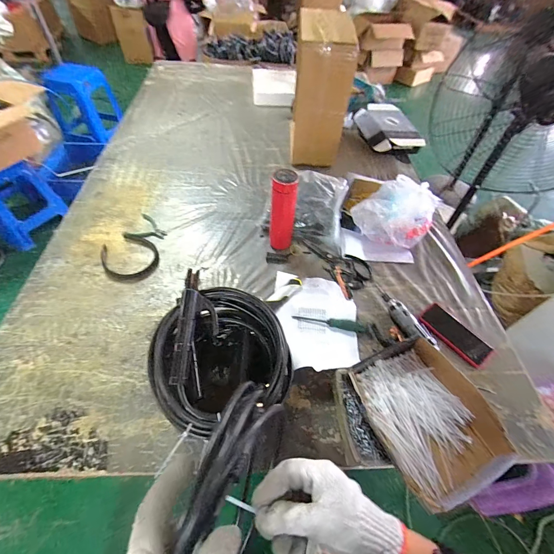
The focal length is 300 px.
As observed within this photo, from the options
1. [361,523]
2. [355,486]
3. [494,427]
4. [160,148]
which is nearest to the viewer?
[361,523]

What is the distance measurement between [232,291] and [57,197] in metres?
1.875

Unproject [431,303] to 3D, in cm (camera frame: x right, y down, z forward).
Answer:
(41.1, 7.1, 79.5)

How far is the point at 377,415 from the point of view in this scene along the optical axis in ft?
1.808

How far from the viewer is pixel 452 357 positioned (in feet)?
2.336

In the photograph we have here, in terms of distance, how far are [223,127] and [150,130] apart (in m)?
0.300

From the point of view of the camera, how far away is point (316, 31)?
872mm

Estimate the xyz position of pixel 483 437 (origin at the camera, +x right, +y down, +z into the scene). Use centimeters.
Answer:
(38.0, 29.6, 54.9)

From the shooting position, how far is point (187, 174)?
1076 millimetres

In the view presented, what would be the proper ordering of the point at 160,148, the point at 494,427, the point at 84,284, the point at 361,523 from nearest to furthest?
the point at 361,523 < the point at 494,427 < the point at 84,284 < the point at 160,148

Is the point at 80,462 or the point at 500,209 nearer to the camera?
the point at 80,462

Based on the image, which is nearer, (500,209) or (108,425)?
(108,425)

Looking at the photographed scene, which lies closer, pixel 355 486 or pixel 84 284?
pixel 355 486

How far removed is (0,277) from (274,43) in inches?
91.57

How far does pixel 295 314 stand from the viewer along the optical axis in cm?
75.5

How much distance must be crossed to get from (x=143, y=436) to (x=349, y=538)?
444 millimetres

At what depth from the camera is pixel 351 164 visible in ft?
3.956

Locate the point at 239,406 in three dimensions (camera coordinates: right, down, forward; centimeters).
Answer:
(-3.8, 13.3, 30.5)

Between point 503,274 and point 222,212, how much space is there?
1751 millimetres

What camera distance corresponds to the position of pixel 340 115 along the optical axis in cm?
97.2

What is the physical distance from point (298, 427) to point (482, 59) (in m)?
2.424

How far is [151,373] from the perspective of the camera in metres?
0.496

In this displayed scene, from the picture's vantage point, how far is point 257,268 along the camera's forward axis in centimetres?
82.9
